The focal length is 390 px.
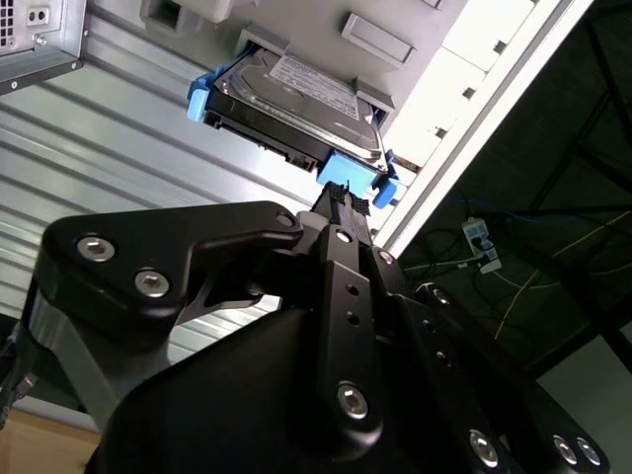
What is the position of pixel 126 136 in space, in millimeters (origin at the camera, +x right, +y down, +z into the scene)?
(-177, -93, 367)

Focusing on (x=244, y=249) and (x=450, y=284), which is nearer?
(x=244, y=249)

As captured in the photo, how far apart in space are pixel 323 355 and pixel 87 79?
372mm

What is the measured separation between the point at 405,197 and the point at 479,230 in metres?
1.03

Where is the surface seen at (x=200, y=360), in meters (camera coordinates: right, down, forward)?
(-0.020, 0.022, 0.067)

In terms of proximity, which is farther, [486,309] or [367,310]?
[486,309]

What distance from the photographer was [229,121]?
7.80 inches

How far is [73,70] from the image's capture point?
32.0cm

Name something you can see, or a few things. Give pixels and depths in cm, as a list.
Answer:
- pale grey plastic holder (395, 44): 29.9 cm
- white label (316, 85): 26.4 cm

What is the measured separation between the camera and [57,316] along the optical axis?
0.07 m

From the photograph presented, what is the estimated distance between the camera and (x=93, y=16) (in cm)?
31.2

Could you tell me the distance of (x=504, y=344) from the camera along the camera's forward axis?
62.95 inches

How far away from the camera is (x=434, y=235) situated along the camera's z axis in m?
1.34

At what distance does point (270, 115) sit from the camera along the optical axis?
19.6 cm

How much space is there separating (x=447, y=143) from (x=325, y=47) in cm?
13.9

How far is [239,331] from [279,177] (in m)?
0.31

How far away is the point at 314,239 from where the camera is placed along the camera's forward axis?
0.405 ft
